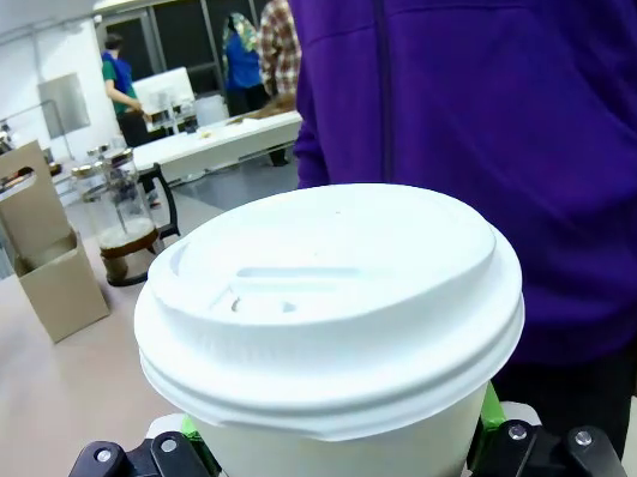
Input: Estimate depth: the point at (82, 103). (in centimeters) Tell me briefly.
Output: The depth is 539.9 cm.
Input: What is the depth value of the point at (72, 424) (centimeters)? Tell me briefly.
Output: Close to 30.9 cm.
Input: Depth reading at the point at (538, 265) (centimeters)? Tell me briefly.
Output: 26.2 cm from the camera.
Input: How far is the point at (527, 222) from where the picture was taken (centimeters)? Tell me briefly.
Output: 25.5 cm or so.
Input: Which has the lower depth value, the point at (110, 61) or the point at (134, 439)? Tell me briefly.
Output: The point at (134, 439) is nearer.
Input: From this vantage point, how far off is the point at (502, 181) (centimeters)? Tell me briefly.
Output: Roughly 25.7 cm.
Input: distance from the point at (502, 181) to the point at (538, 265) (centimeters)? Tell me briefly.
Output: ~6.0 cm
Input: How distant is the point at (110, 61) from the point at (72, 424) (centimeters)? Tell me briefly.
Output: Close to 426.7 cm.
